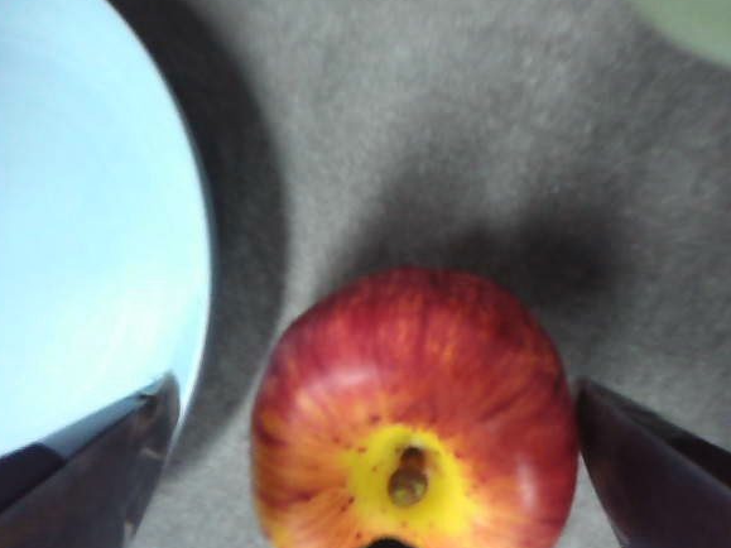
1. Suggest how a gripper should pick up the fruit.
Close the fingers gently on opposite sides of its rounded body, and avoid pulling on the stem.
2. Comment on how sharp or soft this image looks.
The image is rather soft and slightly blurry, with little fine detail on the grey surface.
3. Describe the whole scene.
A red and yellow apple sits on a grey surface between two dark gripper fingers, with its stem facing the camera. A pale blue, round-edged object fills the left side, and a bit of something pale green shows in the top right corner. Dark shadows fall across the surface.
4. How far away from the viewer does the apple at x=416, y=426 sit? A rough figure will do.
10 centimeters
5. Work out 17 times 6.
It is 102.
